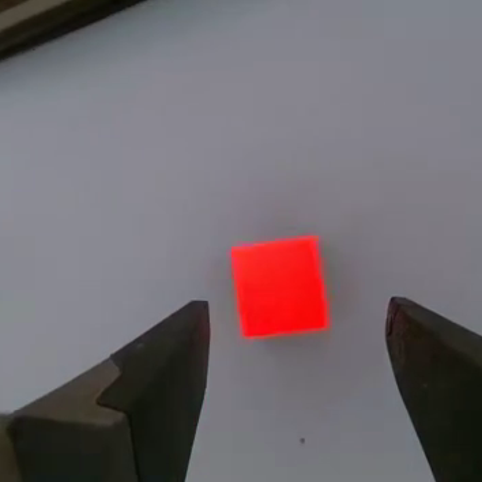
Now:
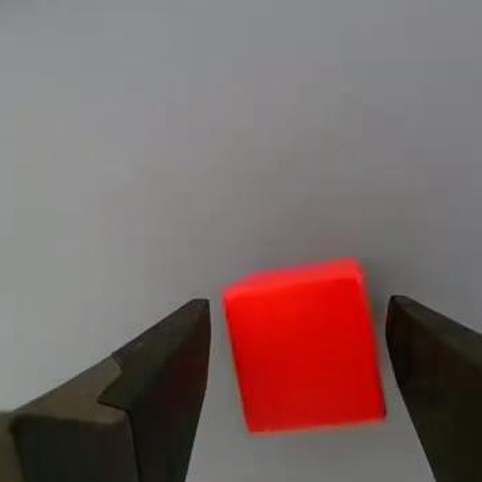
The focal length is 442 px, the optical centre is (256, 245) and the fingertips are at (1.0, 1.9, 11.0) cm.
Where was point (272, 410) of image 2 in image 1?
[261, 323]
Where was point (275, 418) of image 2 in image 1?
[262, 328]
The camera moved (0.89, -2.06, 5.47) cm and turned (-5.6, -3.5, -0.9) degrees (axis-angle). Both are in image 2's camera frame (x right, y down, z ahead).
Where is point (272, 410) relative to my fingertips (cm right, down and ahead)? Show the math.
Same point in image 1: (261, 323)
Lens distortion: small
With the camera's turn undone = (261, 323) rotated by (5.6, 3.5, 0.9) degrees = (287, 279)
Parallax in y = 279 - 410 = -131 px
Pixels from centre = 279 - 245 = 34 px
Depth = (focal length * move down - pixels from centre * move ahead) / parallax = (442 * (-2.06) - 34 * 5.47) / (-131) = (-910.52 - 185.98) / (-131) = -1096.5 / (-131) = 8.4 cm
Right of the camera = (x - centre x) * depth / focal length = (272 - 256) * 8.4 / 442 = 0.3 cm
Down from the camera = (y - centre y) * depth / focal length = (410 - 245) * 8.4 / 442 = 3.1 cm
Offset = (right, down, depth) - fingertips = (0.3, 3.1, 8.4) - (1.0, 1.9, 11.0) = (-0.7, 1.2, -2.6) cm
Would the fingertips close on that exact spot? maybe
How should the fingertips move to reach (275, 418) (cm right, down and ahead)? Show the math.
Same point in image 1: (262, 328)
Lens distortion: small
With the camera's turn undone = (262, 328) rotated by (5.6, 3.5, 0.9) degrees = (288, 284)
Parallax in y = 284 - 418 = -134 px
Pixels from centre = 284 - 245 = 39 px
Depth = (focal length * move down - pixels from centre * move ahead) / parallax = (442 * (-2.06) - 39 * 5.47) / (-134) = (-910.52 - 213.33) / (-134) = -1123.85 / (-134) = 8.4 cm
Right of the camera = (x - centre x) * depth / focal length = (275 - 256) * 8.4 / 442 = 0.4 cm
Down from the camera = (y - centre y) * depth / focal length = (418 - 245) * 8.4 / 442 = 3.3 cm
Offset = (right, down, depth) - fingertips = (0.4, 3.3, 8.4) - (1.0, 1.9, 11.0) = (-0.6, 1.4, -2.6) cm
Would the fingertips close on that exact spot? maybe
